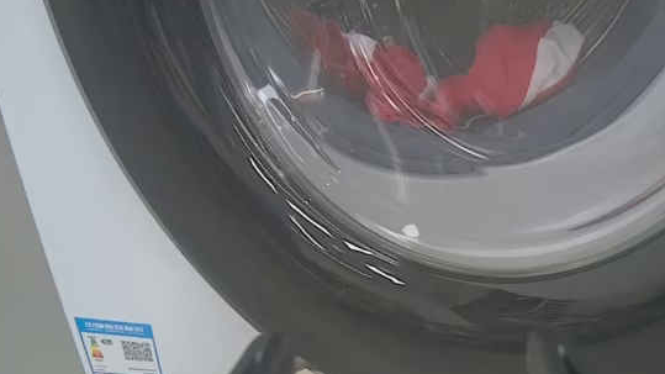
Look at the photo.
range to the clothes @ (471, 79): 507mm
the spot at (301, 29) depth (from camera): 497mm
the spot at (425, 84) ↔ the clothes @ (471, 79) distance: 39mm
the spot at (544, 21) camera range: 479mm
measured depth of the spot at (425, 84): 512mm
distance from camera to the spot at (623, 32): 442mm
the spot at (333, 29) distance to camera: 503mm
